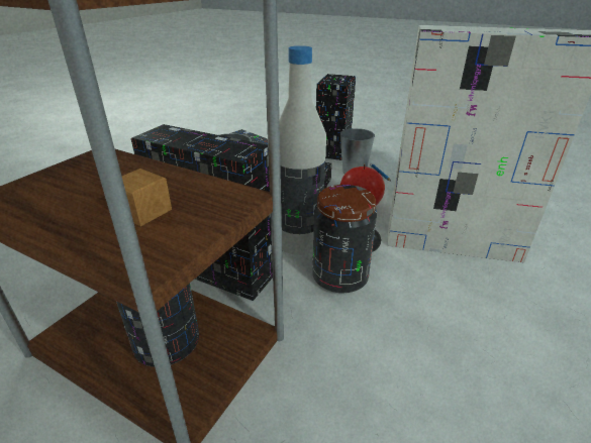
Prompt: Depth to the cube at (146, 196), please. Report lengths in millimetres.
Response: 329 mm.

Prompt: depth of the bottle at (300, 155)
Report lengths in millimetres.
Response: 542 mm.

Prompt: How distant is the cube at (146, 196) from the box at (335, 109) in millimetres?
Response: 630 mm.

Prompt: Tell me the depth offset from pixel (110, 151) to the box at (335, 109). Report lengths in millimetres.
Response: 673 mm.

